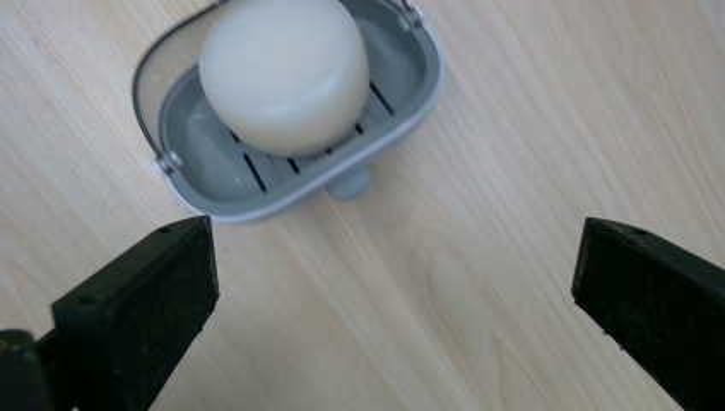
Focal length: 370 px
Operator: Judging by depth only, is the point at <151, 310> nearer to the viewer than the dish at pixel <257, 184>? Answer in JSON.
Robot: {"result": true}
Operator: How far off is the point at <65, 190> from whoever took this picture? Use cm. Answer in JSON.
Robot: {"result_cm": 19.5}
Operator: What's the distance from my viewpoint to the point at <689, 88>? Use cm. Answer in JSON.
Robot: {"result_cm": 23.3}
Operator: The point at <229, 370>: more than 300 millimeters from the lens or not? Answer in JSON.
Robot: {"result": false}
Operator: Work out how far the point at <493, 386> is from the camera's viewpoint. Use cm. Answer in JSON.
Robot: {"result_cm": 23.4}
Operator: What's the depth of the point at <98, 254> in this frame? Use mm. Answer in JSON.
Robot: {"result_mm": 199}
